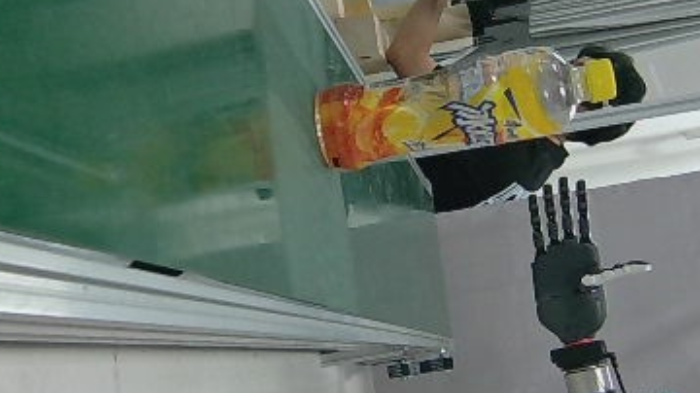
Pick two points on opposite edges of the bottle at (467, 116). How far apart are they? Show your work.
True size ≈ 5.9 cm
Endpoints: (459, 69), (472, 144)
Size in pixels = √((472 − 459)² + (144 − 69)²) = 76 px
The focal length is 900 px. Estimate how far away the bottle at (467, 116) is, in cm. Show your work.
Distance from the camera = focal length × true size / size in pixels = 900 × 5.9 / 76 = 69.9 cm
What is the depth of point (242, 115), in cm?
46.1
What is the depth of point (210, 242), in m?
0.380
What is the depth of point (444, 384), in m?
1.805
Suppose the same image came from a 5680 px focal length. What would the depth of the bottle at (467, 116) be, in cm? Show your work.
Distance from the camera = focal length × true size / size in pixels = 5680 × 5.9 / 76 = 440.9 cm
